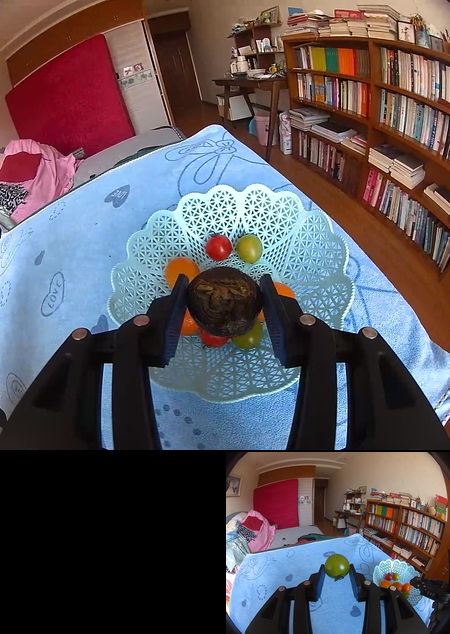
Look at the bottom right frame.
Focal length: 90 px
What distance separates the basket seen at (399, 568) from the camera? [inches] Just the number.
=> 11.0
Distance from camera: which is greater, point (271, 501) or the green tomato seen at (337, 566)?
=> point (271, 501)
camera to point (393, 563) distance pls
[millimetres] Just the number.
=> 293
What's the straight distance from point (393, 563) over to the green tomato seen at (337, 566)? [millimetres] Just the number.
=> 303
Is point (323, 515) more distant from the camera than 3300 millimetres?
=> Yes.
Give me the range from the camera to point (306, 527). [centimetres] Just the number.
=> 200.5
